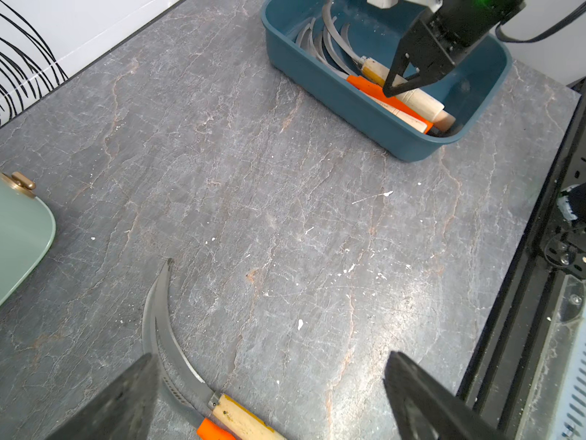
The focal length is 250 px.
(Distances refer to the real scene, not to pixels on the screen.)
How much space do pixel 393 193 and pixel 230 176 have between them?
246mm

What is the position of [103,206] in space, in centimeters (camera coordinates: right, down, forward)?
(-26.3, -1.7, 31.9)

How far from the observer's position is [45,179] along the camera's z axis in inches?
12.59

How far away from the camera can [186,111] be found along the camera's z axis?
387 millimetres

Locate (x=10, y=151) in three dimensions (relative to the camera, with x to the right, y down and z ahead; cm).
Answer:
(-41.5, -9.4, 32.6)

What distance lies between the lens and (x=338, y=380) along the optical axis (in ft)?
0.961

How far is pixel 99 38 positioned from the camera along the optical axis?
414mm

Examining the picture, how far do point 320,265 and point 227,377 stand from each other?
0.553 ft

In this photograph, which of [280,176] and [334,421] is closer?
[334,421]

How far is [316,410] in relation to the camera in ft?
0.918

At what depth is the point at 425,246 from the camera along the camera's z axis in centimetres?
36.6

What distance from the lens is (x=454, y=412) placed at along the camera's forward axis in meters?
0.068

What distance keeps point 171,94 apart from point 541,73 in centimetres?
69.1

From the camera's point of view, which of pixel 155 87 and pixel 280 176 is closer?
pixel 280 176

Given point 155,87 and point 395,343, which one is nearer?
point 395,343

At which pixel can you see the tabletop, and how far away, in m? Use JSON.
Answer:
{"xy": [264, 228], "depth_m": 0.341}

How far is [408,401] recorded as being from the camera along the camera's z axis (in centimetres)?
8.4

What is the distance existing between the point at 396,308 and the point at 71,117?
1.785 ft
